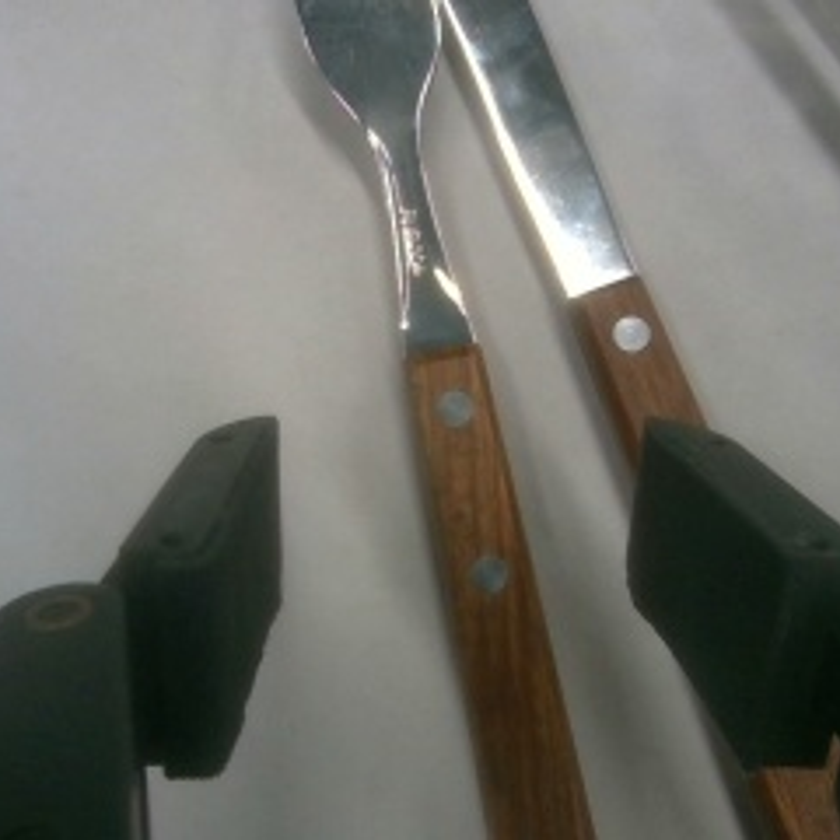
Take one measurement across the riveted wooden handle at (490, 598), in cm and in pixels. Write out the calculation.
Physical size ≈ 1.4 cm
Opposite edges: (448, 608), (537, 589)
Apparent size = √((537 - 448)² + (608 - 589)²) = 91 px
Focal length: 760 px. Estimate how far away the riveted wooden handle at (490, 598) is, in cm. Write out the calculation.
Depth = focal length × physical size / apparent size = 760 × 1.4 / 91 = 11.7 cm
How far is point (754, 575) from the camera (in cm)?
7.2
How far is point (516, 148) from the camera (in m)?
0.139
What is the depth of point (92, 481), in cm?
13.7
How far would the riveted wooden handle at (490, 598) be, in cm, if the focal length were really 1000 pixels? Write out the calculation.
Depth = focal length × physical size / apparent size = 1000 × 1.4 / 91 = 15.4 cm
